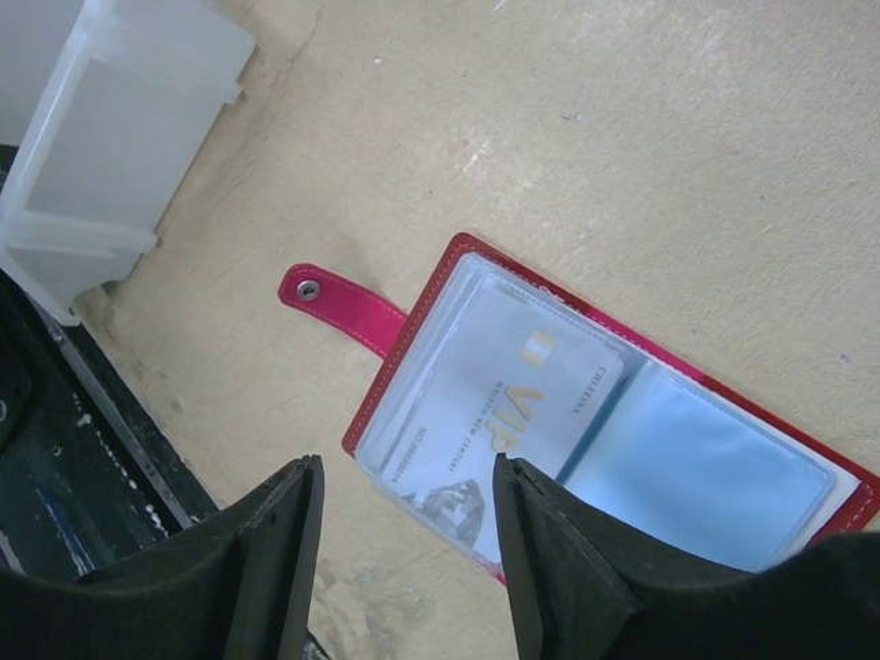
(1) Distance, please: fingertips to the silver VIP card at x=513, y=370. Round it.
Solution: 8 cm in a straight line.
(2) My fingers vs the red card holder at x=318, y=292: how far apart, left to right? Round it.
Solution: About 4 cm left.
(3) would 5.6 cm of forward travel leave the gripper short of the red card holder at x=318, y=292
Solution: yes
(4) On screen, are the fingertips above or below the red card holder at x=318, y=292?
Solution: The fingertips appear below the red card holder at x=318, y=292 in the 2D image.
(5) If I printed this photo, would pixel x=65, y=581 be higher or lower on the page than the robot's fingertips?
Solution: Pixel x=65, y=581 is lower in the photo.
